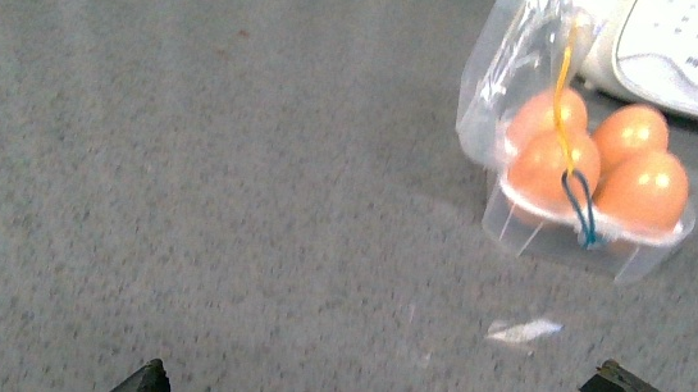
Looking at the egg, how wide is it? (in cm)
approx. 3.9 cm

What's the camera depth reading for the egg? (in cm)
approx. 24.4 cm

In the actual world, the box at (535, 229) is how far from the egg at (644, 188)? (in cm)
approx. 5.3 cm

